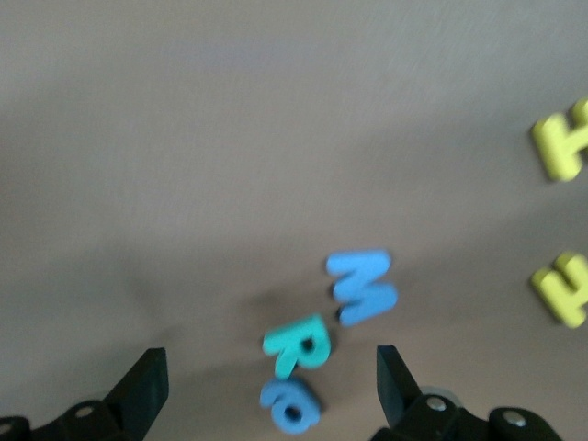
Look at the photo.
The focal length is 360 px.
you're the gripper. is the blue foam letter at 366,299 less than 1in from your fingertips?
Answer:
No.
